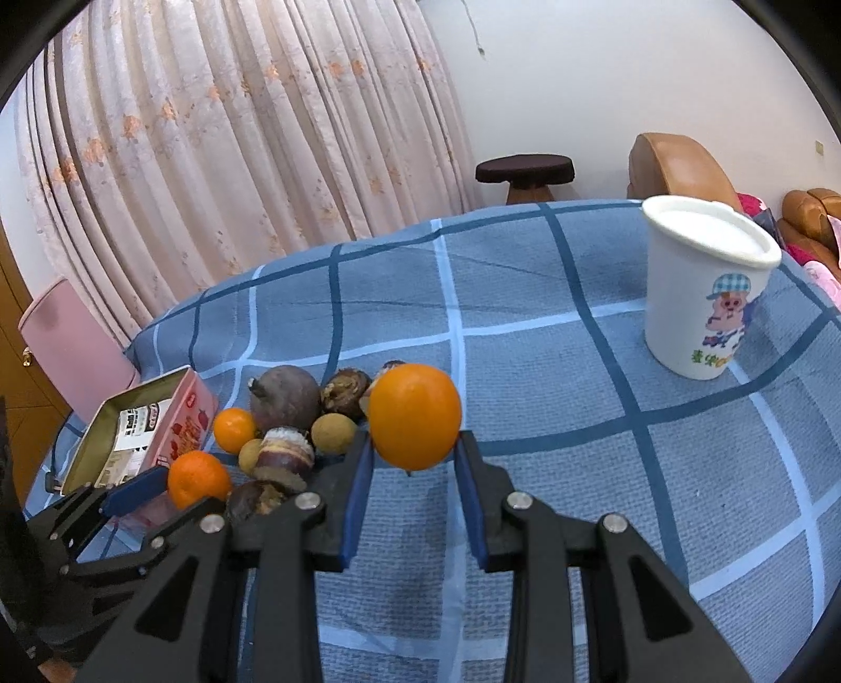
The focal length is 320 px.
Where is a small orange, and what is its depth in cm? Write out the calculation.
Position in the image: (416, 404)
Edge pixels: (409, 363), (421, 469)
Span in the image = sqrt((421 - 409)^2 + (469 - 363)^2) = 107 px
Physical span ≈ 3.9 cm
Depth = focal length * physical span / span in the image = 320 * 3.9 / 107 = 11.7 cm
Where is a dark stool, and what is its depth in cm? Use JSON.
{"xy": [530, 174], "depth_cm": 151.6}
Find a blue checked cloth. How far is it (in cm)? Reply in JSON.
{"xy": [524, 300], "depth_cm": 24.4}
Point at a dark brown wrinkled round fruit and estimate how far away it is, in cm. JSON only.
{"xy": [287, 394], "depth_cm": 19.0}
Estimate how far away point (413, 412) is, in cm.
10.8
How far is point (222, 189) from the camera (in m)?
0.940
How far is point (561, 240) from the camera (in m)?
0.238
